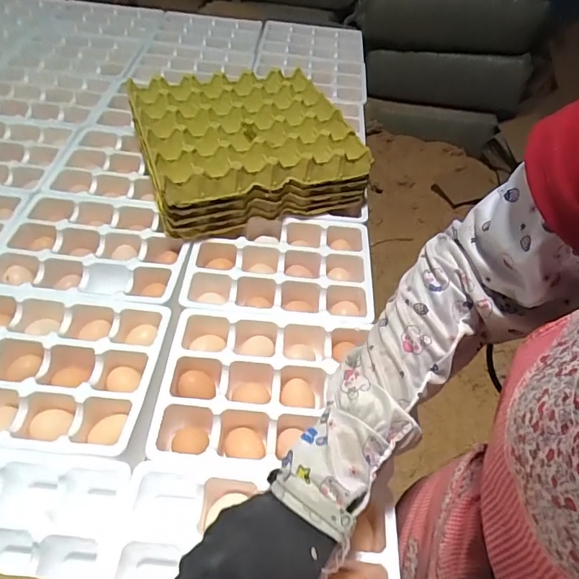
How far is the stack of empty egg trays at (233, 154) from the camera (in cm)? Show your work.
Endpoints: (142, 154), (371, 154)
Real size ≈ 35.3 cm
Size in pixels = 371 − 142 = 229 px
Focal length ≈ 460 px
Depth = focal length × real size ÷ size in pixels = 460 × 35.3 ÷ 229 = 70.9 cm
